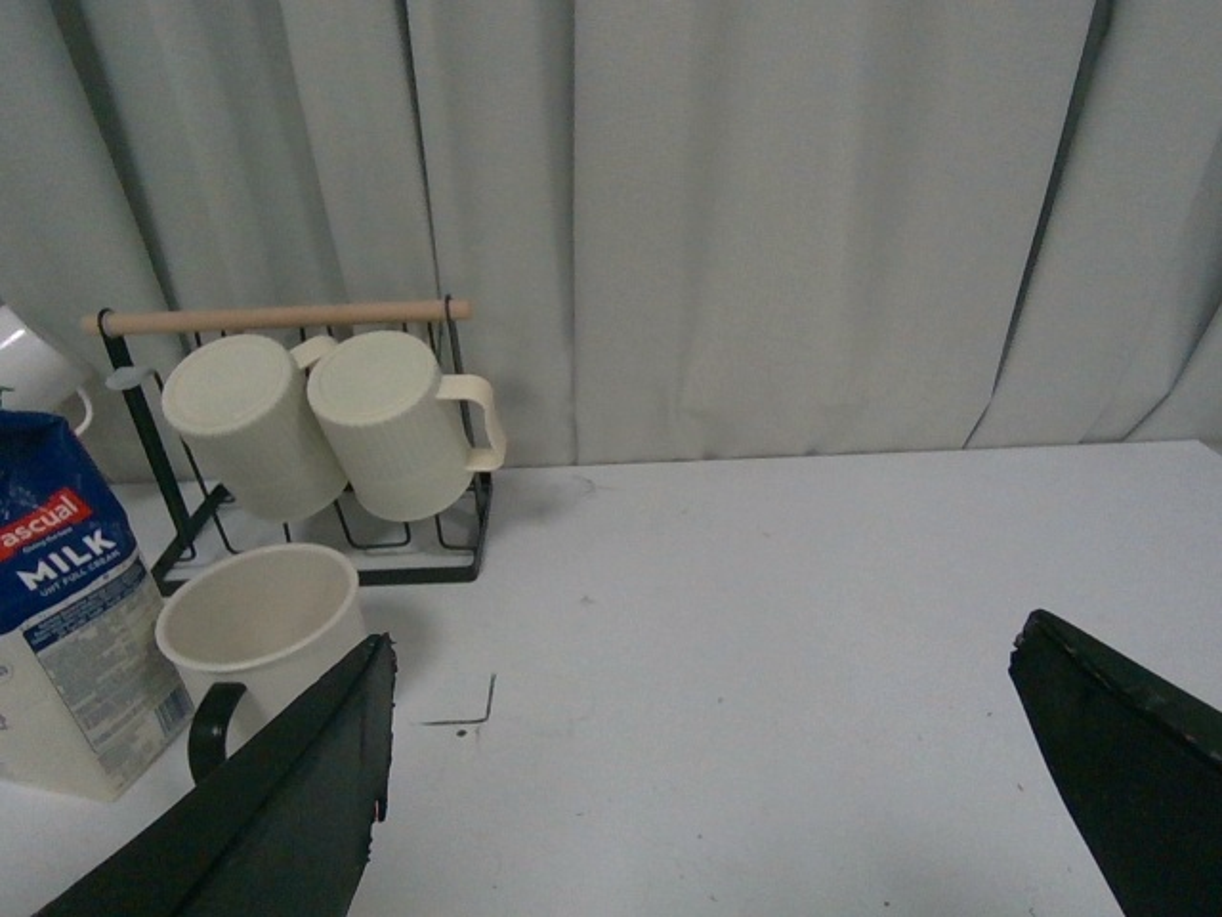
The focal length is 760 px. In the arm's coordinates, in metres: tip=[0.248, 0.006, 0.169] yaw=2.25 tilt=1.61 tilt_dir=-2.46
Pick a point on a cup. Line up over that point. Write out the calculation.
Cup: pixel (264, 616)
Going straight down, the gripper lands: below the picture
Error right in the picture ≈ -0.209 m
Error up in the picture ≈ 0.257 m
Picture right, in the arm's axes = (cos(yaw), sin(yaw)) = (cos(2.25), sin(2.25)) = (-0.628, 0.778)
Picture up, in the arm's axes = (-sin(yaw), cos(yaw)) = (-0.778, -0.628)
Move = error right · picture right + error up · picture up = -0.209 · (-0.628, 0.778) + 0.257 · (-0.778, -0.628) = (-0.069, -0.324) m
New position = tip + move = (0.248, 0.006) + (-0.069, -0.324) = (0.179, -0.318) m
Length of the move = √((-0.069)² + (-0.324)²) = 0.331 m
Lined up already (within 0.02 m)? 0.331 ≥ 0.02, so no
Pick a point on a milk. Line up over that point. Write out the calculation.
Milk: pixel (69, 612)
Going straight down, the gripper lands: below the picture
Error right in the picture ≈ -0.256 m
Error up in the picture ≈ 0.190 m
Picture right, in the arm's axes = (cos(yaw), sin(yaw)) = (cos(2.25), sin(2.25)) = (-0.628, 0.778)
Picture up, in the arm's axes = (-sin(yaw), cos(yaw)) = (-0.778, -0.628)
Move = error right · picture right + error up · picture up = -0.256 · (-0.628, 0.778) + 0.190 · (-0.778, -0.628) = (0.013, -0.318) m
New position = tip + move = (0.248, 0.006) + (0.013, -0.318) = (0.261, -0.312) m
Length of the move = √(0.013² + (-0.318)²) = 0.318 m
Lined up already (within 0.02 m)? 0.318 ≥ 0.02, so no
